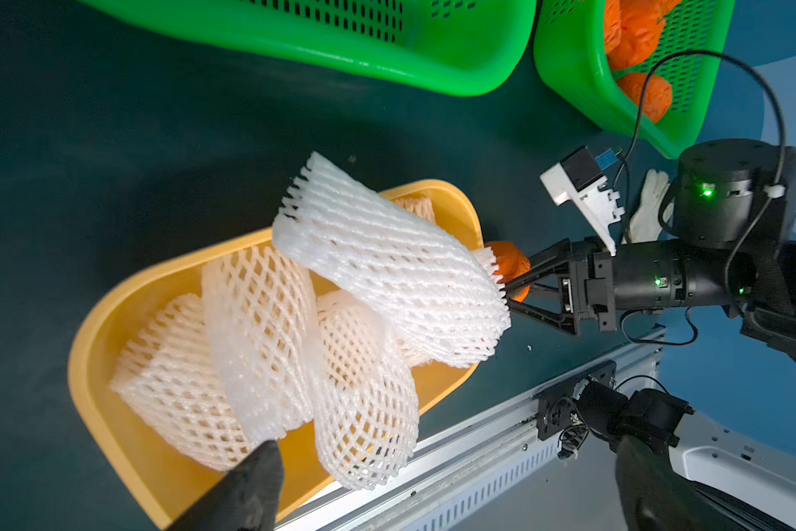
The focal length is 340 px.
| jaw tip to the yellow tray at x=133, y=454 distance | 18 centimeters |
